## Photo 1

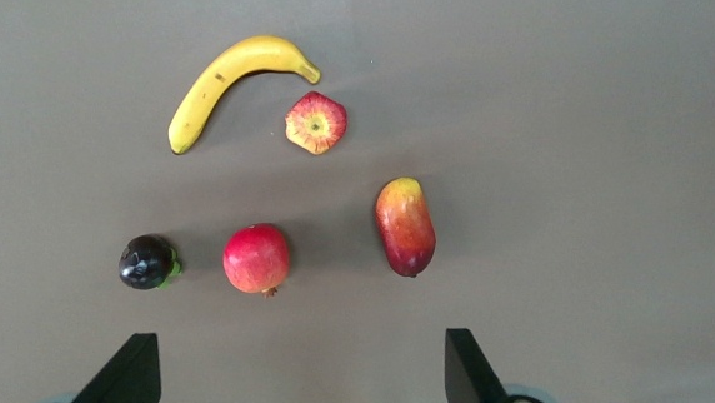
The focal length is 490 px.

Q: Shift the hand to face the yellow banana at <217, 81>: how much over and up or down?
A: left 4.8 inches, up 4.4 inches
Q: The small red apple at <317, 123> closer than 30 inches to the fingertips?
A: yes
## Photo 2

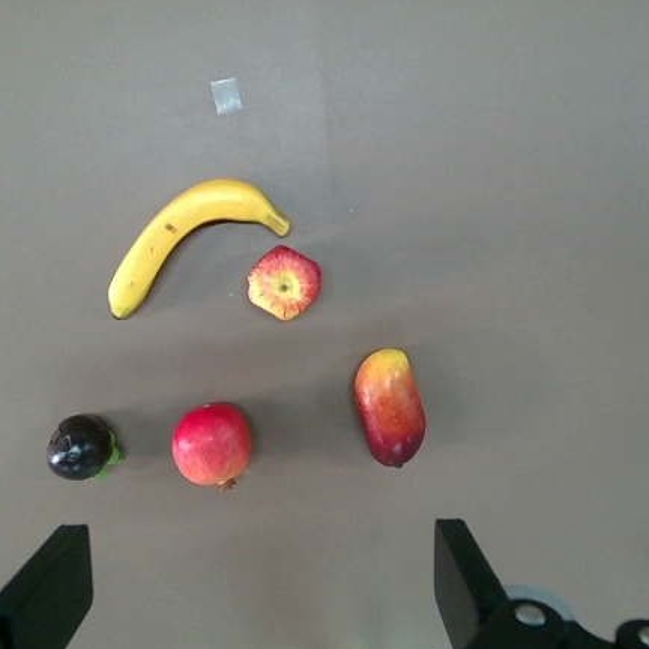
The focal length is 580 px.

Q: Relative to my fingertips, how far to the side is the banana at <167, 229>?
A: left 4.5 inches
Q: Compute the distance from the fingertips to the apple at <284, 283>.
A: 14.7 inches
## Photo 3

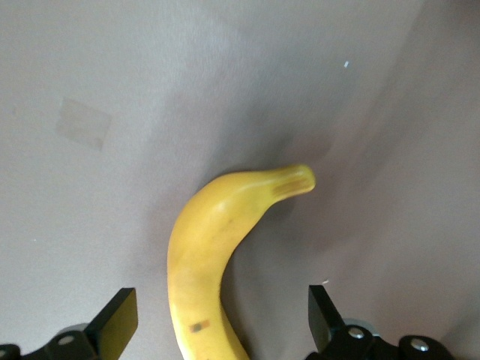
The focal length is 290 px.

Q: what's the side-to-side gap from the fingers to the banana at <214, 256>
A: left 0.2 inches
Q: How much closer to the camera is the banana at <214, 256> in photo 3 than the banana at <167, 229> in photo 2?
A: 14.8 inches
